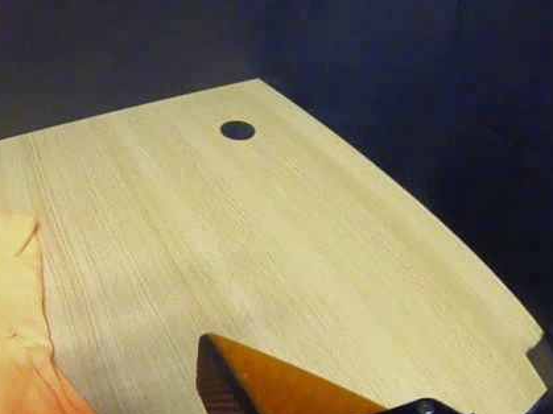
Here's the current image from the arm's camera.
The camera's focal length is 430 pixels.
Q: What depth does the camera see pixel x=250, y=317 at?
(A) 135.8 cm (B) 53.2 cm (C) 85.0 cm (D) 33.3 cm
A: (D) 33.3 cm
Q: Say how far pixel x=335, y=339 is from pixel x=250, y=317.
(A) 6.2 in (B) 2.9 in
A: (B) 2.9 in
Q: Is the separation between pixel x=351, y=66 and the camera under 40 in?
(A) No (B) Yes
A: (B) Yes
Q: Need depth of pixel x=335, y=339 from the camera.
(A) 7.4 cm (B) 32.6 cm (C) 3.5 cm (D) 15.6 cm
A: (B) 32.6 cm
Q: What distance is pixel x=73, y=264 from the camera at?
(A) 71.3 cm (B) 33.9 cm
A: (B) 33.9 cm
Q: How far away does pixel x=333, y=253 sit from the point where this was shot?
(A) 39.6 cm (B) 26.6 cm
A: (A) 39.6 cm
